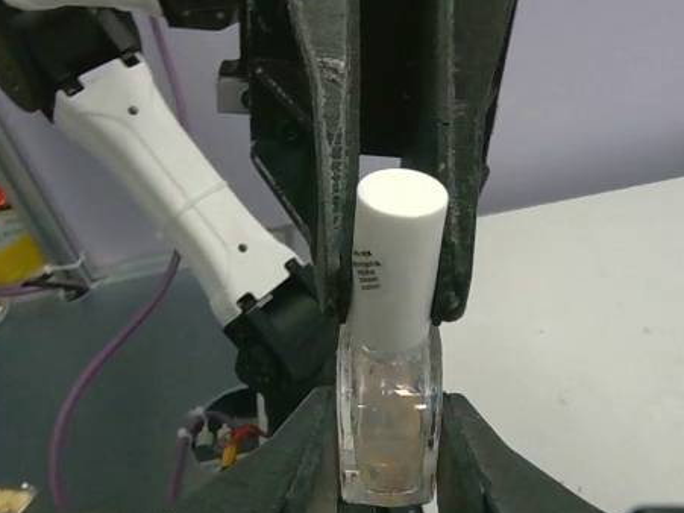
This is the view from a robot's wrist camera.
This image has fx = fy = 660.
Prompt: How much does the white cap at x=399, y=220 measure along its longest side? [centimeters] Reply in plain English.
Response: Looks like 3.2 centimetres.

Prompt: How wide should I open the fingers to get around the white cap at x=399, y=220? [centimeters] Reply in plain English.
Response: I'd estimate 1.4 centimetres.

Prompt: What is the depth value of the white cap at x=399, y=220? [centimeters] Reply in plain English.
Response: 10.5 centimetres, roughly.

